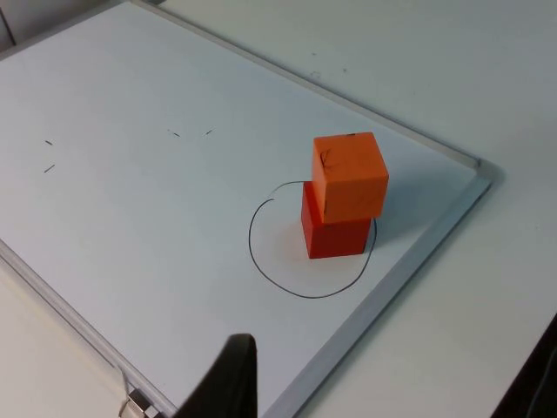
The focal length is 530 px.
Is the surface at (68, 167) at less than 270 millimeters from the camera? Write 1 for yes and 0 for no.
0

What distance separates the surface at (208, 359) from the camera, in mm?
419 millimeters

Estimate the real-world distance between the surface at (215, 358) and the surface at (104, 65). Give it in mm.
438 millimeters

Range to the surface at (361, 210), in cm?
43.9 centimeters

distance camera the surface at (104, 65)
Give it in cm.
68.3 centimeters

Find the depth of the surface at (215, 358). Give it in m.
0.419 meters

